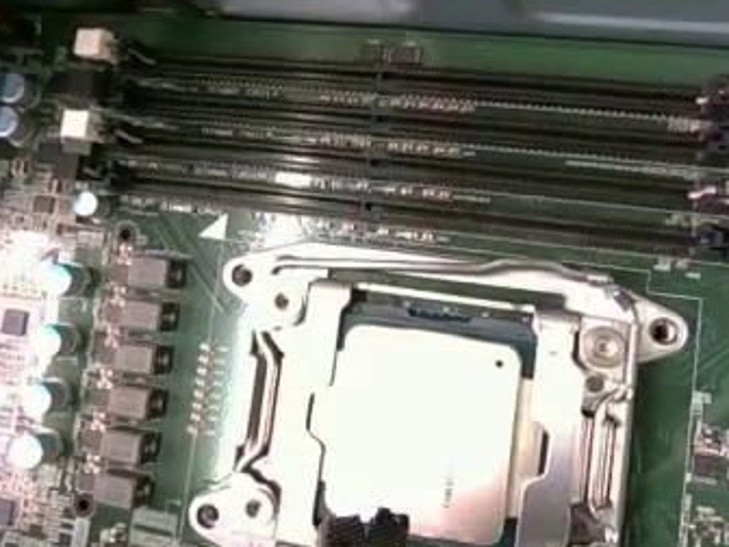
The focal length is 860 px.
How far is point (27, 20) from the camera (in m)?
0.229
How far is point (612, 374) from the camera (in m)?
0.177
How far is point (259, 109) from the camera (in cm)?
21.1
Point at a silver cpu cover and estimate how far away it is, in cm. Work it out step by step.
Pixel: (411, 411)
Endpoints: (429, 536), (465, 259)
Apparent size = sqrt((465 - 429)^2 + (536 - 259)^2) = 279 px
Real size: about 5.9 cm
Depth = focal length * real size / apparent size = 860 * 5.9 / 279 = 18.2 cm
